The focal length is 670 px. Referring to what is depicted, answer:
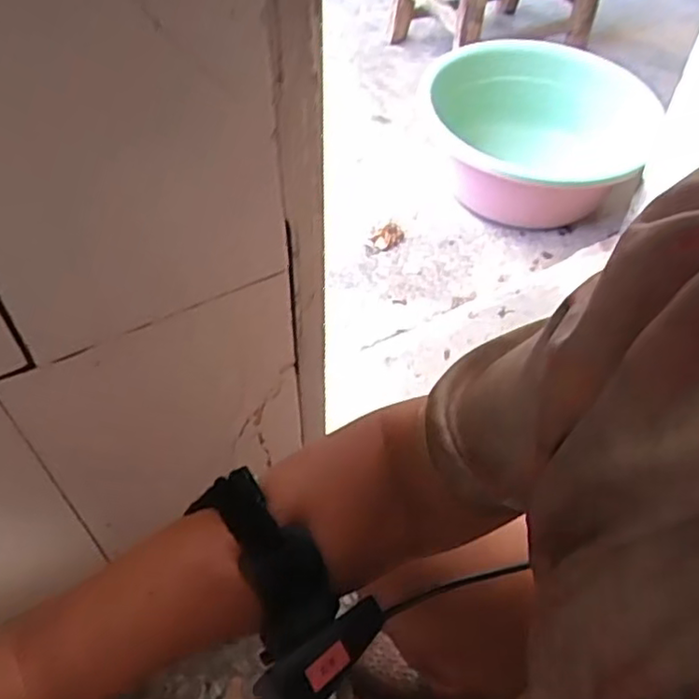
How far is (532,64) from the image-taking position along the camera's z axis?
1.45m

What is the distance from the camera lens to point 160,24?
1.009 feet

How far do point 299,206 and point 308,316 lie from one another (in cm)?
11.2

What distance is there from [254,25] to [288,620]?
11.39 inches

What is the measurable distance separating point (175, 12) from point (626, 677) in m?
0.34

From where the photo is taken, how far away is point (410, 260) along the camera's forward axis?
1.28 meters

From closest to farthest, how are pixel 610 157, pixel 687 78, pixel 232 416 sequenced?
pixel 232 416 → pixel 687 78 → pixel 610 157

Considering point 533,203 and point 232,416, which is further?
point 533,203

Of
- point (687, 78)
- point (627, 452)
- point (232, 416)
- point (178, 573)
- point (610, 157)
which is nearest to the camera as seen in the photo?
point (627, 452)

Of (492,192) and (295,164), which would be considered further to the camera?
(492,192)

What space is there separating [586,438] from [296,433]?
1.288ft

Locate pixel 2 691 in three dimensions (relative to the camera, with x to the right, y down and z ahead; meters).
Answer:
(-0.135, 0.133, 0.263)

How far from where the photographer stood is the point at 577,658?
0.30 meters

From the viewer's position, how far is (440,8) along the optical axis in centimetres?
176.7

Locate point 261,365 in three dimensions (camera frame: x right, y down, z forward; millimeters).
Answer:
(-70, 13, 532)

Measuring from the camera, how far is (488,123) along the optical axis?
4.783 feet

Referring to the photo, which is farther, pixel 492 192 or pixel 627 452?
pixel 492 192

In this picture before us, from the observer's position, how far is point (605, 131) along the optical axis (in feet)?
4.70

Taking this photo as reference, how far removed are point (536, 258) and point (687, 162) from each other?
0.29 meters

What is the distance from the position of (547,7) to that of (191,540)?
2171 mm

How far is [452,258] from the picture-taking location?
129.2 centimetres

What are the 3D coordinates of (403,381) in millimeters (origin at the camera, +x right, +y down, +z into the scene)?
(82, 49, 1032)

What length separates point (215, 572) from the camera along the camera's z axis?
1.014ft
